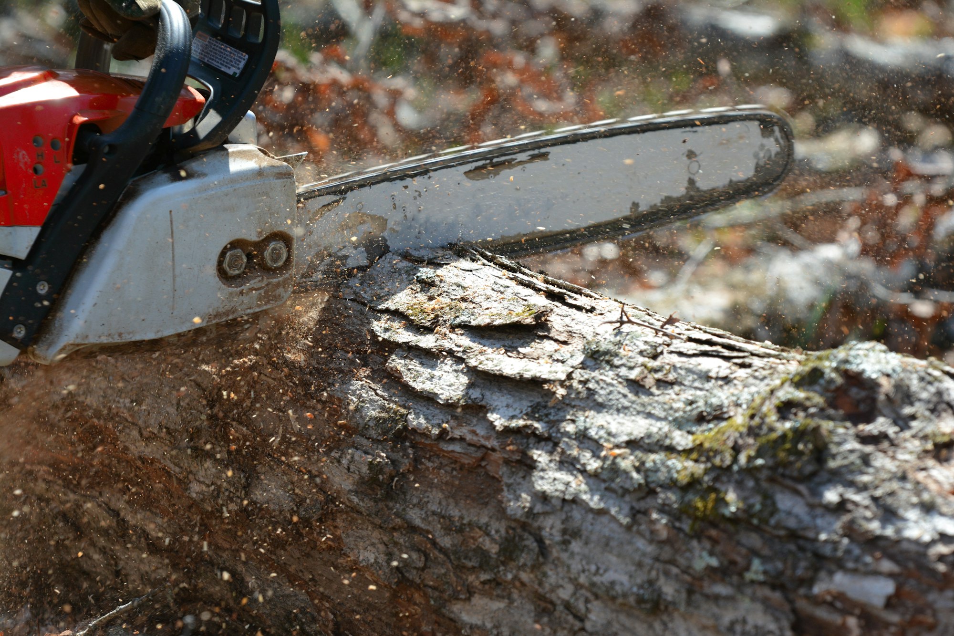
The white chainsaw cover near (176, 253) is approximately 4.3 inches in width.
A ruler laid along the twig near (633, 321) would read about 2.2 inches.
The actual length of the white chainsaw cover near (176, 253) is close to 8.3 inches.
